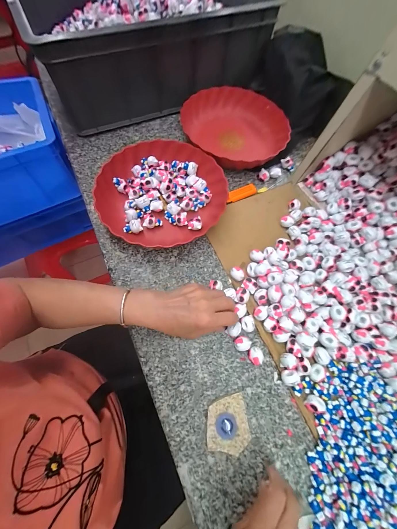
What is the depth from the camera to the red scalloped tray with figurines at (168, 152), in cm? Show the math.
Edges: (92, 193), (228, 193)
Physical size across the view ≈ 26.7 cm
Size in pixels = 228 - 92 = 136 px
Focal length ≈ 210 px
Distance = focal length × physical size / size in pixels = 210 × 26.7 / 136 = 41.2 cm
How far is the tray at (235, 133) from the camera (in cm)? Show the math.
Edges: (182, 127), (290, 127)
Physical size across the view ≈ 25.5 cm
Size in pixels = 290 - 182 = 108 px
Distance = focal length × physical size / size in pixels = 210 × 25.5 / 108 = 49.6 cm
